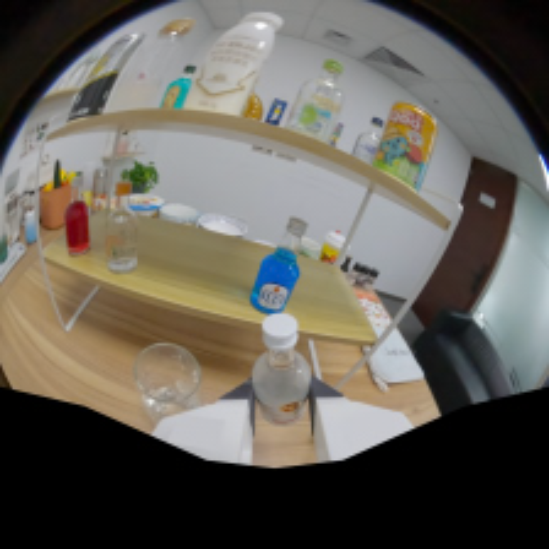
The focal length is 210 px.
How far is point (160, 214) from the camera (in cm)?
53.2
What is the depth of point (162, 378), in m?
0.21
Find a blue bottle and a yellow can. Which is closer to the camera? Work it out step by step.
Blue bottle: pixel (278, 270), depth ≈ 19.9 cm
Yellow can: pixel (405, 150), depth ≈ 13.7 cm
Compare the depths: 13.7 < 19.9
Closer: yellow can
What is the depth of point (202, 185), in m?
1.79
